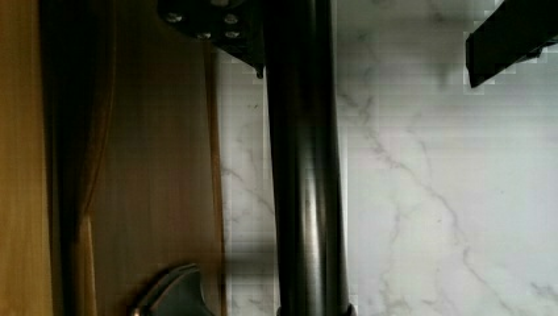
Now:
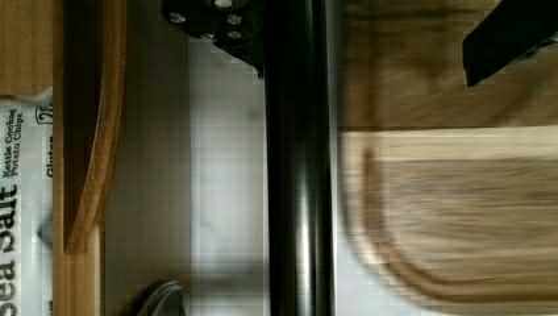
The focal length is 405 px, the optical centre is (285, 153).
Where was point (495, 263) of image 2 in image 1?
out of view
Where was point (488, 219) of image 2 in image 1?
out of view
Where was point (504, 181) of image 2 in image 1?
out of view
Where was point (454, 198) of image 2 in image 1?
out of view
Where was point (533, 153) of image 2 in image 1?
out of view
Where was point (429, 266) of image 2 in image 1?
out of view
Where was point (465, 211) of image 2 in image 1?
out of view
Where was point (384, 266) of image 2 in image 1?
out of view
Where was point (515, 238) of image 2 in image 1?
out of view
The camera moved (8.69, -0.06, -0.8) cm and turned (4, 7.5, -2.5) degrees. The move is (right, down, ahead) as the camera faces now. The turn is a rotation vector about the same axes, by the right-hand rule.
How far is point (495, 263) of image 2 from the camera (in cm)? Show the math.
In image 1: out of view, so can't triangulate
Estimated depth ≈ 19.6 cm
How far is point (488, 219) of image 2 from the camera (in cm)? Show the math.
In image 1: out of view, so can't triangulate
Estimated depth ≈ 19.6 cm
